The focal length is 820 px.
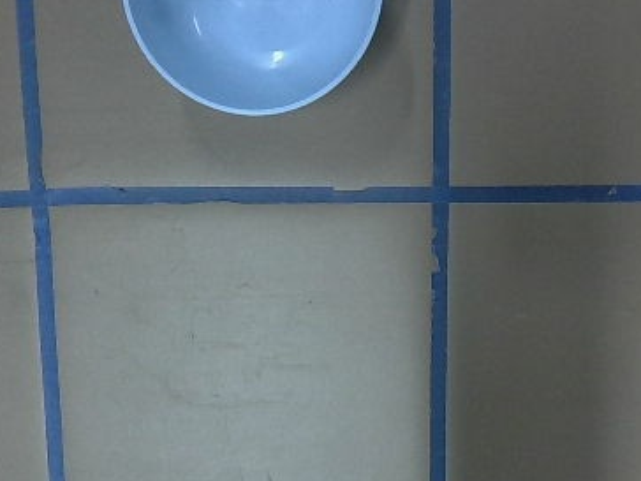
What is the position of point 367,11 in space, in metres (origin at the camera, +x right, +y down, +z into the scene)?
(0.025, -0.120, 0.440)

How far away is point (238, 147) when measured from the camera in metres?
0.50

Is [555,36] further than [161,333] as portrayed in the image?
No

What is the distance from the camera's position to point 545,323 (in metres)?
0.49

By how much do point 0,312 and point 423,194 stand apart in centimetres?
27.0

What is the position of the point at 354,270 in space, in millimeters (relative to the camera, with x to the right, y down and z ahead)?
(21, 18, 497)

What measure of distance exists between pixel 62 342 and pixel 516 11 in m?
0.34

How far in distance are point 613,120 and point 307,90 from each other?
0.18 metres

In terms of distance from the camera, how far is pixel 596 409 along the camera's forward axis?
49.0 centimetres

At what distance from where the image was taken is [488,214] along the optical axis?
0.49 meters

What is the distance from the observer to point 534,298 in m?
0.49

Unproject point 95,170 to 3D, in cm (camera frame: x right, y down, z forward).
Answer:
(-13.4, -4.1, 50.6)

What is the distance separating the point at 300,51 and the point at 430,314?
17.2cm

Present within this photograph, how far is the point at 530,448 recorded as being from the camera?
495mm

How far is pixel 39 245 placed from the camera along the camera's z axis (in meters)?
0.51

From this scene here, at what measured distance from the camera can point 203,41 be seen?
1.568 feet

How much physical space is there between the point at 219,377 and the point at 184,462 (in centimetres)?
6.0

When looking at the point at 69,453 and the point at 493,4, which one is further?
the point at 69,453

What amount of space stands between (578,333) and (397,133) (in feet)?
0.54

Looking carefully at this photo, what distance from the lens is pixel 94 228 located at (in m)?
0.51

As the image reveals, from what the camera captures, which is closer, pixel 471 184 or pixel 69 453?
pixel 471 184
